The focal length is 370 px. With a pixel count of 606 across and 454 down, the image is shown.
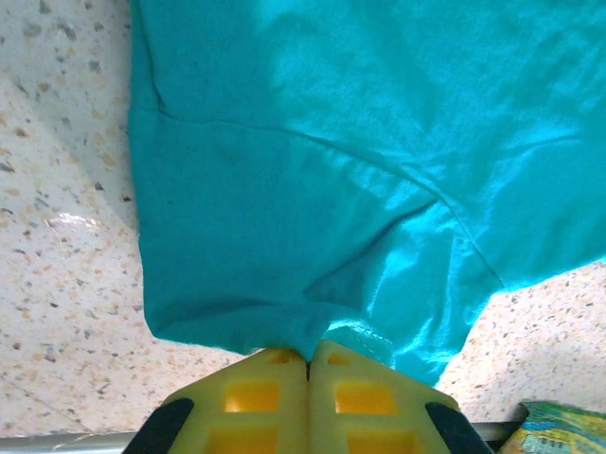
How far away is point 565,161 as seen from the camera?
0.164 m

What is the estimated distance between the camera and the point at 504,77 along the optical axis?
0.139m

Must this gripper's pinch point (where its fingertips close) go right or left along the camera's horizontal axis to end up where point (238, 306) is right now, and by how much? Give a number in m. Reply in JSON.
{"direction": "left", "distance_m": 0.024}

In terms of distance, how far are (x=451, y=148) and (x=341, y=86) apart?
0.053 metres

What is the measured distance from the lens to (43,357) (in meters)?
0.126

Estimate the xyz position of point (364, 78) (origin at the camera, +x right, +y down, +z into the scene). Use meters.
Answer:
(0.020, -0.049, 0.120)

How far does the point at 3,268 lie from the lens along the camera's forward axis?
110 mm

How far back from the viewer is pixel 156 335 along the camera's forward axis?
0.126m

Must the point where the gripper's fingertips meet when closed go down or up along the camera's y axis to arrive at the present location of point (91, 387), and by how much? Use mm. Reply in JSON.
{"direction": "down", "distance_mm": 26}

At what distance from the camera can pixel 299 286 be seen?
13.7cm

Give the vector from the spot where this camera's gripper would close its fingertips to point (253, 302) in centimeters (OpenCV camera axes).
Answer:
(-1.9, -0.8, 3.6)

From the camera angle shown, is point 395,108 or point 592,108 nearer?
point 395,108

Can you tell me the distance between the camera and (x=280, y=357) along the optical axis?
8.0cm

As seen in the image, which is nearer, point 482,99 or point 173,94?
point 173,94

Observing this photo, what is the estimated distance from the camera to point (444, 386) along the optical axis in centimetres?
20.8

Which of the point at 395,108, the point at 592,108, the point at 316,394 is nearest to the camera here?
the point at 316,394

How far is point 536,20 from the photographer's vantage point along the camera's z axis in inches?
5.26

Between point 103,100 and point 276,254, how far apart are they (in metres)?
0.072

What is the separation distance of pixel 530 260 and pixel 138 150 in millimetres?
174

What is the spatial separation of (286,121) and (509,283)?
133 millimetres

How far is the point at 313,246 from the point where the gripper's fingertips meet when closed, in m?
0.050

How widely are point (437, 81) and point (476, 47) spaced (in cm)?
1.8

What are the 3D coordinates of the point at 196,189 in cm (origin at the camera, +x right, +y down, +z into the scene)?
(-3.3, -1.2, 11.5)

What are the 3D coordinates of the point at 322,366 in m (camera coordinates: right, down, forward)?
(0.004, 0.029, 0.075)

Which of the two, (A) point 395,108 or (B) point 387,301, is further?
(B) point 387,301

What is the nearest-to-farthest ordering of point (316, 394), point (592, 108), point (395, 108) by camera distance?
point (316, 394), point (395, 108), point (592, 108)

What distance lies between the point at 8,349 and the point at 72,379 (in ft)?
0.077
